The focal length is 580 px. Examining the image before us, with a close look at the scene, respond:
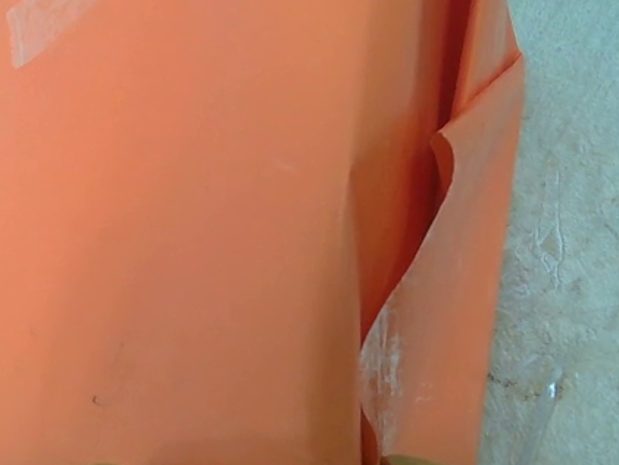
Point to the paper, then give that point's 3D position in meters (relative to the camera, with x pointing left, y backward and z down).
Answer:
(147, 221), at (0.028, -0.096, -0.002)

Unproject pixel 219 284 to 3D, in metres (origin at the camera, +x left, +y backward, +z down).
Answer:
(0.014, -0.086, 0.008)

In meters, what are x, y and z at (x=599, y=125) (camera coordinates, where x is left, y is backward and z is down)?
(-0.066, -0.142, -0.024)

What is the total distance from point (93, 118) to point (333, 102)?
0.169ft

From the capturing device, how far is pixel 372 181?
8.3 cm

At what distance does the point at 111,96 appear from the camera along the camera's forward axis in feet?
0.354

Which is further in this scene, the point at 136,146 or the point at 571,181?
the point at 571,181

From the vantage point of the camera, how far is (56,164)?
0.367 ft

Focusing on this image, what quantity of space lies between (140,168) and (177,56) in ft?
0.068

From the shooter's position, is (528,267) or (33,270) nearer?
(33,270)

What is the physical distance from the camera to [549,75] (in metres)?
0.150

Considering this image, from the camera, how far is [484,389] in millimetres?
135

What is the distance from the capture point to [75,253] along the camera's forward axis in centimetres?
10.4

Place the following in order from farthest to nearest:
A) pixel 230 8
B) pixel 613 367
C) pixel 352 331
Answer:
pixel 613 367 > pixel 230 8 > pixel 352 331

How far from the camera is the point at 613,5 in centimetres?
14.8

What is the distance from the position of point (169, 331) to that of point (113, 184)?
1.23 inches

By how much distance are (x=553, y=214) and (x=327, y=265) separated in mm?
83

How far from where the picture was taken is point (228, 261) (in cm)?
8.6
